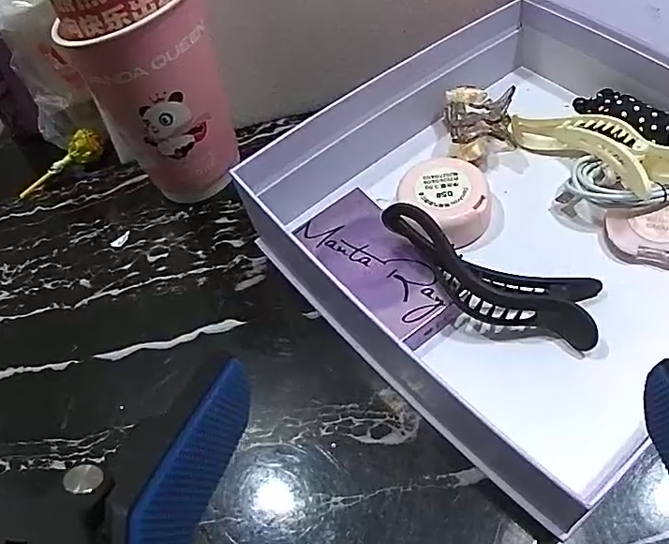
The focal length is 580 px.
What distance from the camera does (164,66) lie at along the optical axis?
27.3 centimetres

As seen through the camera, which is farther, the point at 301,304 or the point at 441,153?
the point at 441,153

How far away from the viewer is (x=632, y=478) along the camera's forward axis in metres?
0.212

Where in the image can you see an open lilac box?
(631, 442)

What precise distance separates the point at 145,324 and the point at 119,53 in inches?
5.73

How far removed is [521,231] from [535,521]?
152 millimetres

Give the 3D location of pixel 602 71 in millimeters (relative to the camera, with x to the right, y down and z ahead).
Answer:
(164, -123, 312)

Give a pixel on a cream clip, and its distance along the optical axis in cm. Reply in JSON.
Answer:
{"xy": [599, 137], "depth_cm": 27.9}

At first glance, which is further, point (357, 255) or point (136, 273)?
point (136, 273)

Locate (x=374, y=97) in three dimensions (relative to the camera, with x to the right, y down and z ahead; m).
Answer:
(0.021, -0.098, 0.311)

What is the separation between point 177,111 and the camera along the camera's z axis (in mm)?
297

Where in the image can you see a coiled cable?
[585,188]

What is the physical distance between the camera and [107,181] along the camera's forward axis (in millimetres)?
392

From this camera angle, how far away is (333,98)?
0.381m

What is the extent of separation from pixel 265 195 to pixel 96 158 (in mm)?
180

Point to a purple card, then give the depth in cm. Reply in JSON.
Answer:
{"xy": [364, 259], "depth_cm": 28.3}

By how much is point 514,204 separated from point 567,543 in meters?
0.182

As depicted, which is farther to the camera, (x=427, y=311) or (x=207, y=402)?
(x=427, y=311)

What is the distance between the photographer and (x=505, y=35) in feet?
1.122

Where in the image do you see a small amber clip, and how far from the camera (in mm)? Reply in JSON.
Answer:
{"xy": [472, 118], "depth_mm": 314}

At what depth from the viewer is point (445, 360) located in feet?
0.860

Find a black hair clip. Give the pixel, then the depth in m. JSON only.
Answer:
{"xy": [500, 301], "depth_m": 0.246}

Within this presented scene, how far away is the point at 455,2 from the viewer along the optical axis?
335mm
